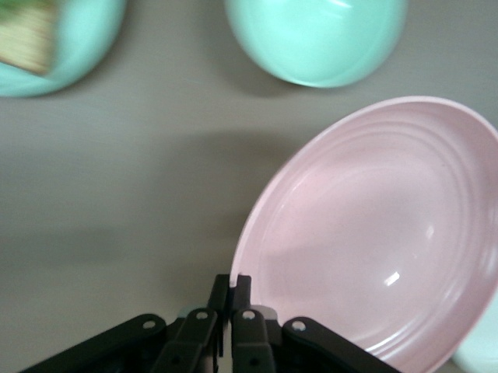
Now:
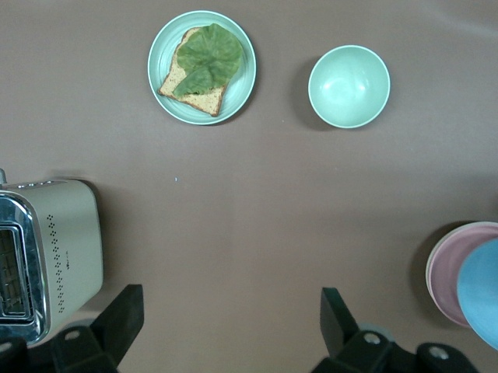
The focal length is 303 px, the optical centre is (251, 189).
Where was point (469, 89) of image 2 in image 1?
out of view
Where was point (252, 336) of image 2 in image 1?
out of view
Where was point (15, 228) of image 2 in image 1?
out of view
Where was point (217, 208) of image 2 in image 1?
[84, 260]
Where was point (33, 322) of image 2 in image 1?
out of view
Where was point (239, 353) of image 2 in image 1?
out of view
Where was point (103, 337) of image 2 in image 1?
on the gripper
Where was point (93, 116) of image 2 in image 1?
out of view
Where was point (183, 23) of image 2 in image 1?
out of view
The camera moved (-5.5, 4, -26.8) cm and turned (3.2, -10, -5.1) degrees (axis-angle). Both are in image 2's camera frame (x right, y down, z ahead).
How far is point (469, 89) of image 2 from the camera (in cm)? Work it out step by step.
Match in image 1: out of view, so can't triangulate
Depth ~ 53.4 cm
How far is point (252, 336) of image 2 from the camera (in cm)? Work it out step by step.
Match in image 1: out of view, so can't triangulate
Depth ~ 63.1 cm
